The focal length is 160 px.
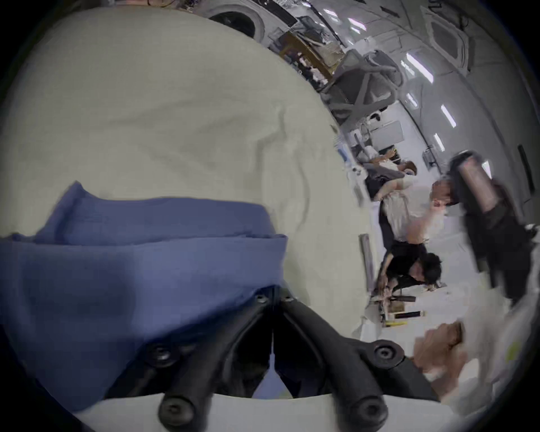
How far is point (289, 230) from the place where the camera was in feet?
0.614

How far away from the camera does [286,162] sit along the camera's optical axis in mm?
221

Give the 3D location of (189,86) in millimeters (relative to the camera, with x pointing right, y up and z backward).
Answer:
(-96, 155, -134)

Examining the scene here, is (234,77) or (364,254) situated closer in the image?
(234,77)

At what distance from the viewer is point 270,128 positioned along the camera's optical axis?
219 millimetres

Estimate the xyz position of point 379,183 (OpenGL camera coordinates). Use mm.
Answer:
(870, 261, -1072)

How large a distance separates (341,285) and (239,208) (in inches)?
8.89

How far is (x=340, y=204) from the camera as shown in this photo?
326 millimetres

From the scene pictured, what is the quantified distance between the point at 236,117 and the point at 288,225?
0.497 feet

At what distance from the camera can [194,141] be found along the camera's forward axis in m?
0.126

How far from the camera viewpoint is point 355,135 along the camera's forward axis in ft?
3.108

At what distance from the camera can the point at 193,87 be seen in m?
0.138

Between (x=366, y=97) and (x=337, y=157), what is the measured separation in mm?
664

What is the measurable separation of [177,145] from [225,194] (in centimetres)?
6.1

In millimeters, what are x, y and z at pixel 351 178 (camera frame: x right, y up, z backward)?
(268, 127, -476)

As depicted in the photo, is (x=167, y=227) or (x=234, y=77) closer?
(x=167, y=227)

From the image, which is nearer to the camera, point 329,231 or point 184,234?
point 184,234

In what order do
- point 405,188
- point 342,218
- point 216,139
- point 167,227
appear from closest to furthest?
point 167,227, point 216,139, point 342,218, point 405,188

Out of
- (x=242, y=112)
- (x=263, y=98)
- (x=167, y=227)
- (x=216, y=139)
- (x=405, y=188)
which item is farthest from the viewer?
(x=405, y=188)

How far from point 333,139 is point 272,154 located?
401 mm

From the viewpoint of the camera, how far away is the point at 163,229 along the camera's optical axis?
0.282 ft

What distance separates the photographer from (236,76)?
0.681 ft

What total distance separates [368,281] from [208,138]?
0.461 metres
